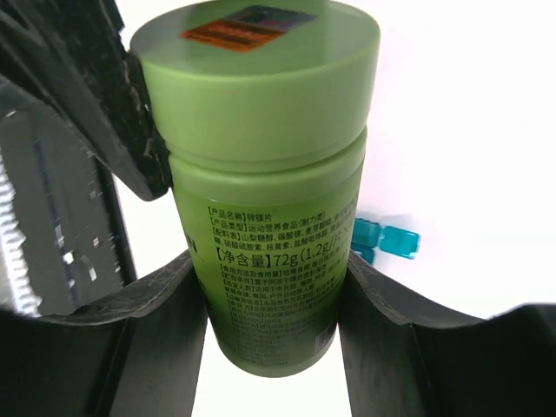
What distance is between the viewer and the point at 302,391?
0.40 meters

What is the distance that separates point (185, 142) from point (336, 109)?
0.095 feet

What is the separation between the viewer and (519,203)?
0.39 m

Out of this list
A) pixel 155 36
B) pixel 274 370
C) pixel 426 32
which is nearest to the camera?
pixel 155 36

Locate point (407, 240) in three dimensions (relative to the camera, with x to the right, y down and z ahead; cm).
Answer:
(13.2, 3.3, 35.0)

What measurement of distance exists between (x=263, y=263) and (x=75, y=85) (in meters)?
0.05

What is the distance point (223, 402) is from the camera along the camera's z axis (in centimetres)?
39.8

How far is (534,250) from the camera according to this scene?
0.39 metres

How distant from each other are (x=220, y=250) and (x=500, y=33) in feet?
1.48

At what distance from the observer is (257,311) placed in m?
0.09

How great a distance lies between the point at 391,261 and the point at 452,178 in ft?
0.39

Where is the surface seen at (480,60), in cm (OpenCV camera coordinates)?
(22.9, -16.8, 38.3)

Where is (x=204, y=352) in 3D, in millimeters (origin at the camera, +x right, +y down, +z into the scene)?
(-87, 168, 395)

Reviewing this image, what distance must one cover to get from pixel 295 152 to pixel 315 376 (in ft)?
1.29

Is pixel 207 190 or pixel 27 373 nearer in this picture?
pixel 27 373

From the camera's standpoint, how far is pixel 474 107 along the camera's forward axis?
0.39 meters

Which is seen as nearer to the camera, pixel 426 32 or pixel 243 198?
pixel 243 198

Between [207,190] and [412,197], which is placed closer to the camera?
[207,190]

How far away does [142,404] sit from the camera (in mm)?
76

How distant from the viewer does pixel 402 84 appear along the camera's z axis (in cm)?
38.4

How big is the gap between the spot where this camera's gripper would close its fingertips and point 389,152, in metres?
0.28

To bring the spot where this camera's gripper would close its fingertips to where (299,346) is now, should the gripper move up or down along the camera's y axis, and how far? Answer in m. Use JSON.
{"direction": "down", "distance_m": 0.026}

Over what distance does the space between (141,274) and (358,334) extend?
349 millimetres

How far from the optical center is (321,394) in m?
0.40

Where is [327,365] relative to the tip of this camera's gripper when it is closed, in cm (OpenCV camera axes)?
(5.9, 16.6, 24.7)

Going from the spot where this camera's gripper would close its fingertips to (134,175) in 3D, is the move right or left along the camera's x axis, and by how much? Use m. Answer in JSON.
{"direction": "left", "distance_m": 0.029}

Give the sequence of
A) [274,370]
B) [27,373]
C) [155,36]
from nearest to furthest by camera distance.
[27,373], [155,36], [274,370]
